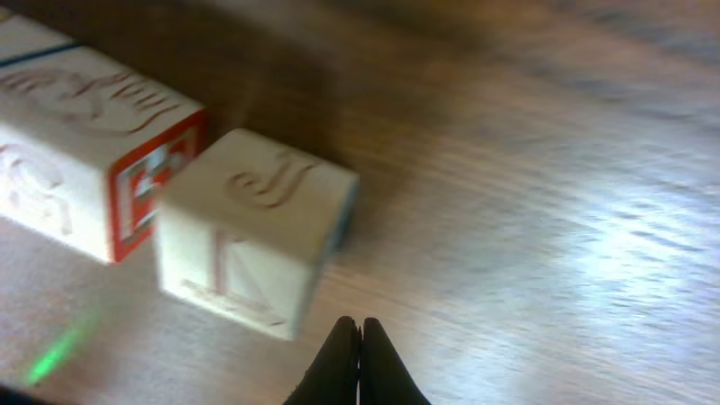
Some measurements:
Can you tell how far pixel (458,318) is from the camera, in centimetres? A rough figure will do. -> Pixel (458,318) sits about 10 centimetres away.
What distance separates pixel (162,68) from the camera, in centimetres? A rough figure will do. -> It's about 8 centimetres away.
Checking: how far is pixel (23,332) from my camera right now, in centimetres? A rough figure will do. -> Estimated at 20 centimetres.
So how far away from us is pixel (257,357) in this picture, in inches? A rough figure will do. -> Depth: 6 inches.
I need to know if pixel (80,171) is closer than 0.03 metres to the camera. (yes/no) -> No
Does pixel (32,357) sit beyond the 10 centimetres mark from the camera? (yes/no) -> Yes
